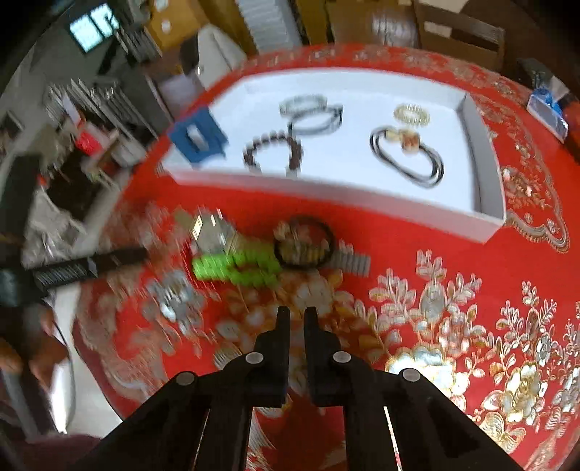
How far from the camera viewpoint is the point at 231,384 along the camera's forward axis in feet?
0.21

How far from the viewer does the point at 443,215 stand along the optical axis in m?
0.12

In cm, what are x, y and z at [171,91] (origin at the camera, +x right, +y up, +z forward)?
(-54.9, 75.0, 69.0)

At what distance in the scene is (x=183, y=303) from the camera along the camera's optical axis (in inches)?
6.89

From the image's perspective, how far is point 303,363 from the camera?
13.4cm

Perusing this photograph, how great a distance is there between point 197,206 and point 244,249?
93mm

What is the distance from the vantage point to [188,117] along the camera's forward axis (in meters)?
0.19

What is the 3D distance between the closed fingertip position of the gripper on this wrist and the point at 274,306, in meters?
0.03

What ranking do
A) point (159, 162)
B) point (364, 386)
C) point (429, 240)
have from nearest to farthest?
point (364, 386)
point (429, 240)
point (159, 162)

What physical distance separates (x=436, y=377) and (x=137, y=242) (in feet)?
1.06

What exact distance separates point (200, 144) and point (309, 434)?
30.3 cm

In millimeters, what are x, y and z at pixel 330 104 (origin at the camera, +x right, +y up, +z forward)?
(48, 194, 232)

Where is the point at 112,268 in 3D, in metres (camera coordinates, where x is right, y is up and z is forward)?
(-0.141, -0.009, 0.132)

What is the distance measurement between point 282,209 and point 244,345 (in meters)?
0.11

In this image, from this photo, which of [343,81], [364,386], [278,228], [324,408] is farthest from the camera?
[343,81]

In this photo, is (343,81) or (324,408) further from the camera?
(343,81)

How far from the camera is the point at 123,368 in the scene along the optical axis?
16.6 centimetres

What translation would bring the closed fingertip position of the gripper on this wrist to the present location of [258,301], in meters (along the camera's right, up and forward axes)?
(-0.026, 0.004, 0.029)

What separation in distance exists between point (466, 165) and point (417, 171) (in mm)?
60

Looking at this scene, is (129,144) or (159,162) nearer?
(159,162)

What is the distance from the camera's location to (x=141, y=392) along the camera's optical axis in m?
0.15

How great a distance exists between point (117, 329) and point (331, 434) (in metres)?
0.24

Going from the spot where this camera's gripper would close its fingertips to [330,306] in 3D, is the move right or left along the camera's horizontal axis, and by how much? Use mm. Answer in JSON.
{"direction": "right", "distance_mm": 24}

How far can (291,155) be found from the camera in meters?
0.20

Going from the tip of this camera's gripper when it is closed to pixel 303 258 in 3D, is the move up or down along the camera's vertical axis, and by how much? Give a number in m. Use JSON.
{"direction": "up", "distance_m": 0.036}

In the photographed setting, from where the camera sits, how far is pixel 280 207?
18.6 centimetres
